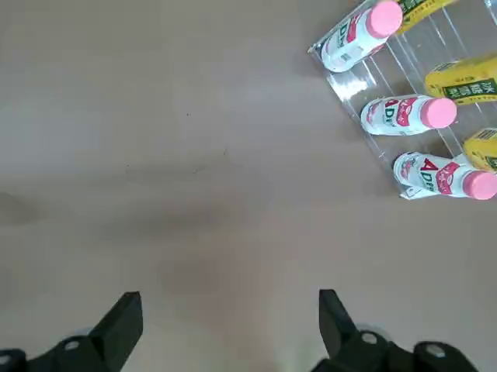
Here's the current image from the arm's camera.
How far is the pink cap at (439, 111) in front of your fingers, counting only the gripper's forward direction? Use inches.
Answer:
Ignoring sideways offset, the pink cap at (439, 111) is ahead of the fingertips along the tool axis by 9.6 inches.
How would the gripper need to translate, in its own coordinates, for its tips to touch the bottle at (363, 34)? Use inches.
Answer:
From the current fingertip position, the bottle at (363, 34) is reached by moving 6.1 inches to the right, 8.9 inches up and 10.2 inches forward.
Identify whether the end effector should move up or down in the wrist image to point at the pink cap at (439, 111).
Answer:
In my own camera frame, to point at the pink cap at (439, 111) I have to go up.
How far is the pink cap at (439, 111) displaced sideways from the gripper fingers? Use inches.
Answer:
The off-center distance of the pink cap at (439, 111) from the gripper centerline is 9.9 inches to the right.
